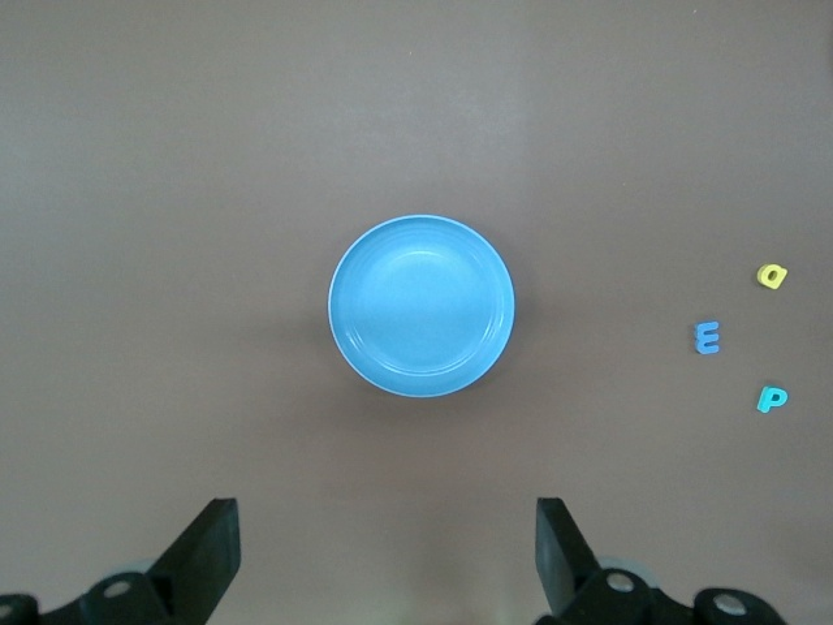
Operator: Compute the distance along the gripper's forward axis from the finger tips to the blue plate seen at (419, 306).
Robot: About 39.5cm
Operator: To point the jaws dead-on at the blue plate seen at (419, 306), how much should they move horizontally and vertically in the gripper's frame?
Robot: 0.9cm right and 4.0cm up
